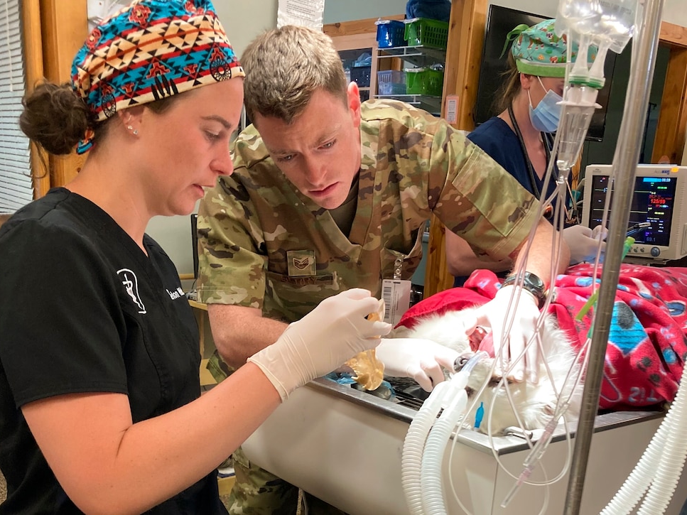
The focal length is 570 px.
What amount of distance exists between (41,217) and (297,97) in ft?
1.66

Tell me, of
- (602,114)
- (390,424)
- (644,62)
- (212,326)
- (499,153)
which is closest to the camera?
(644,62)

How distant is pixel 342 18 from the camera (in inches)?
176

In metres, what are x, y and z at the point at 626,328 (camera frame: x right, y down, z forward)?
(0.45, 0.11, 0.92)

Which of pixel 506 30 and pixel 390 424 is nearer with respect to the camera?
pixel 390 424

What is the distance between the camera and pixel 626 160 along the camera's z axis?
0.48m

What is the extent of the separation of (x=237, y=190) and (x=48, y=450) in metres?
0.74

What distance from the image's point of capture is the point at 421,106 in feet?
11.0

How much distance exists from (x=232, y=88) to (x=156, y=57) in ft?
0.38

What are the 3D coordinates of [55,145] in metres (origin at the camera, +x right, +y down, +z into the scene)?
(-0.42, -0.16, 0.82)

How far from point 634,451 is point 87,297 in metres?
0.80

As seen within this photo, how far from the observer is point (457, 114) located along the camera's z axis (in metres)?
2.88

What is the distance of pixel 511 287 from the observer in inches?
41.9

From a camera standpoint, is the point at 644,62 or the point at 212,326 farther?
the point at 212,326

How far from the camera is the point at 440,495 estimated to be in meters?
0.71

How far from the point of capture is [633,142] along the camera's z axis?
47 cm

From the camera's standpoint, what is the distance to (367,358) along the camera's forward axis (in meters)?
0.97

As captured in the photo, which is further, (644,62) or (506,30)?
(506,30)

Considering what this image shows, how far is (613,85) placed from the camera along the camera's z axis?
3998 millimetres

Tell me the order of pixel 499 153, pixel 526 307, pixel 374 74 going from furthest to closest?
pixel 374 74
pixel 499 153
pixel 526 307

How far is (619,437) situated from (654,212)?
111 centimetres

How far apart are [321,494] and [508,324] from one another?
16.3 inches

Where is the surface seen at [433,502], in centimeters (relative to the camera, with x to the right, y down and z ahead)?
(11, 31, 71)
